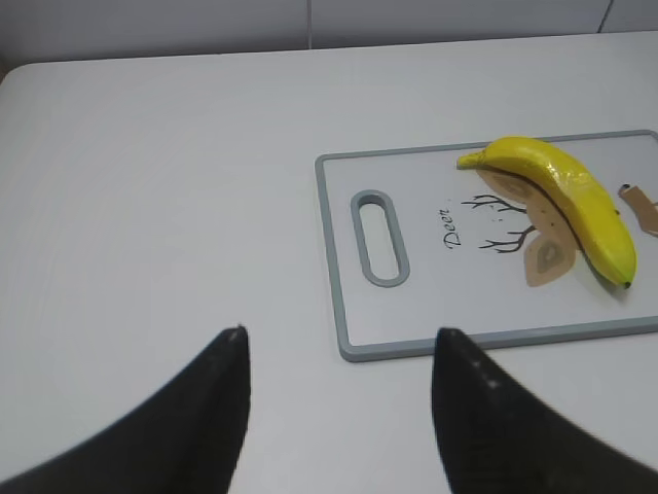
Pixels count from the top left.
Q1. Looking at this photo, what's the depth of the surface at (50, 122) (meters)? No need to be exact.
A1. Its depth is about 0.57 meters.

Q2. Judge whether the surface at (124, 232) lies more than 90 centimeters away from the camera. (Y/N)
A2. N.

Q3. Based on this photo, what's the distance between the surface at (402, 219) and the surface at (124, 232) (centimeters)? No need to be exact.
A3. That's roughly 25 centimeters.

